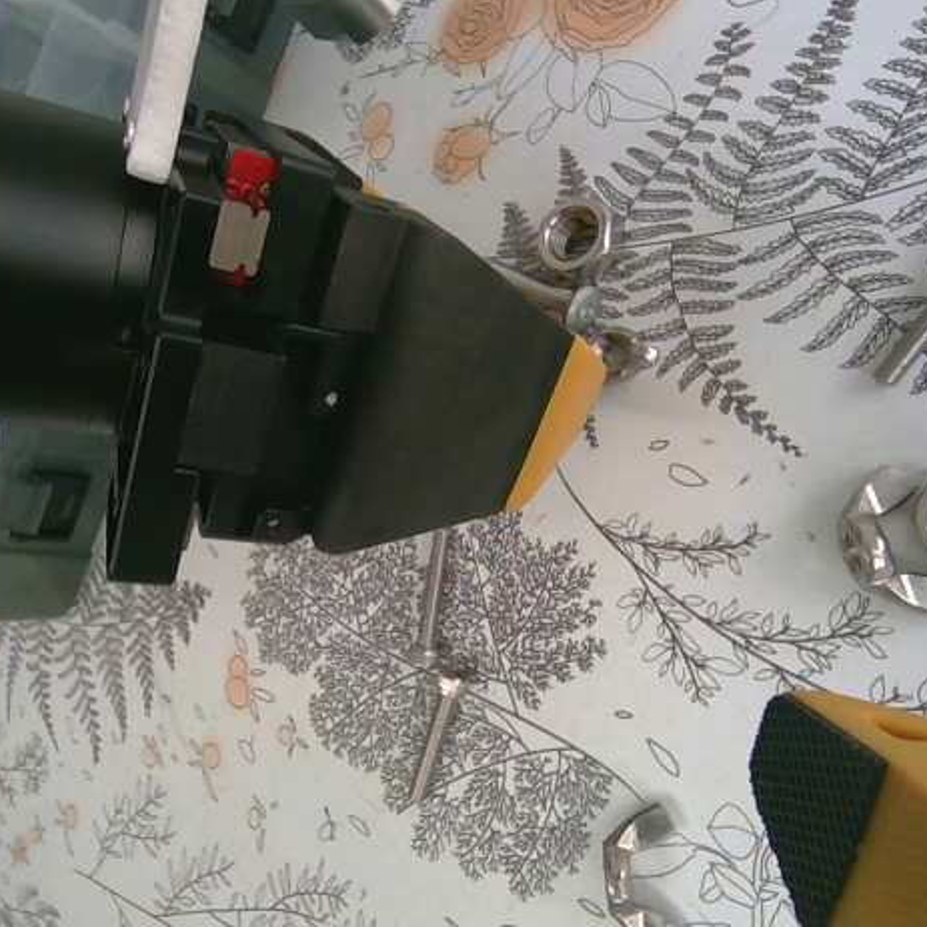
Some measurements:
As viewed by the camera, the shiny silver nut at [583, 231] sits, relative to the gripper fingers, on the right.
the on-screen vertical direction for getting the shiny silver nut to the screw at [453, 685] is down
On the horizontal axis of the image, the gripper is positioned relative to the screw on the left.
